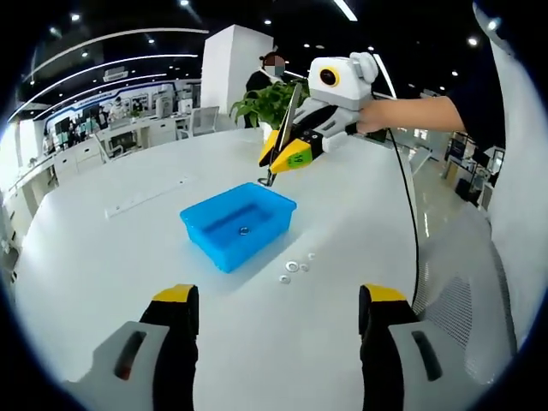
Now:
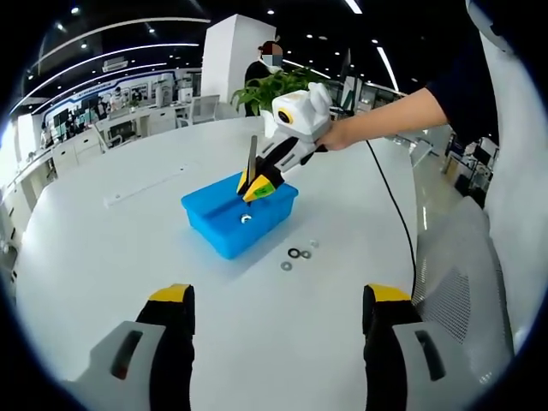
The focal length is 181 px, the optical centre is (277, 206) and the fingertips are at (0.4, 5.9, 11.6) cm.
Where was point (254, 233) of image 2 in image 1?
[252, 246]
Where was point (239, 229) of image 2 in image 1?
[237, 241]
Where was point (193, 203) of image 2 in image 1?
[191, 217]
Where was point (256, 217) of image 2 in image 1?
[255, 230]
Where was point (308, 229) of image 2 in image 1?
[307, 242]
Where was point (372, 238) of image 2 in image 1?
[373, 247]
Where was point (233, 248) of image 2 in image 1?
[231, 262]
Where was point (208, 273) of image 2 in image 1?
[207, 285]
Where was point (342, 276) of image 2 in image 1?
[341, 287]
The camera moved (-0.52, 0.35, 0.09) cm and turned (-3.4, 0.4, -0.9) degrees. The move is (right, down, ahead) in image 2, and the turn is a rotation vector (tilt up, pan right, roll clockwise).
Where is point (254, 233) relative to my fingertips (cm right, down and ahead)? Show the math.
In image 1: (252, 246)
Lens distortion: small
Without the rotation = (252, 246) rotated by (3.4, -0.4, 0.9) degrees = (250, 235)
Parallax in x = 250 − 254 = -4 px, too small to triangulate
Depth by eye ≈ 26.3 cm
Right of the camera = (x − centre x) × depth ÷ focal length = (254 − 277) × 26.3 ÷ 181 = -3.3 cm
Down from the camera = (y − centre y) × depth ÷ focal length = (233 − 206) × 26.3 ÷ 181 = 3.9 cm
Offset = (right, down, depth) − fingertips = (-3.3, 3.9, 26.3) − (0.4, 5.9, 11.6) = (-3.7, -2.0, 14.7) cm
Between the fingers? no
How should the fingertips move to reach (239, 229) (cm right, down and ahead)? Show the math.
In image 1: (237, 241)
Lens distortion: small
Without the rotation = (237, 241) rotated by (3.4, -0.4, 0.9) degrees = (236, 229)
Parallax in x = 236 − 239 = -3 px, too small to triangulate
Depth by eye ≈ 22.4 cm
Right of the camera = (x − centre x) × depth ÷ focal length = (239 − 277) × 22.4 ÷ 181 = -4.7 cm
Down from the camera = (y − centre y) × depth ÷ focal length = (229 − 206) × 22.4 ÷ 181 = 2.8 cm
Offset = (right, down, depth) − fingertips = (-4.7, 2.8, 22.4) − (0.4, 5.9, 11.6) = (-5.1, -3.1, 10.8) cm
Between the fingers? no
